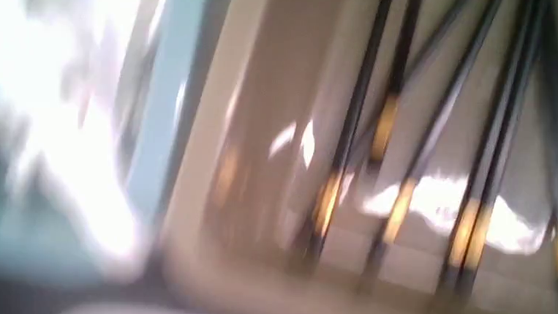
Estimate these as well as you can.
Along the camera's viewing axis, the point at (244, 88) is 24.1 cm out.
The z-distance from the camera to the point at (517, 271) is 29.8 cm.
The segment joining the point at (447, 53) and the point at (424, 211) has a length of 7.3 cm.
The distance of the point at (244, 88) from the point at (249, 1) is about 3.1 cm.
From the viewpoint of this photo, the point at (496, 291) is 29.8 cm away.
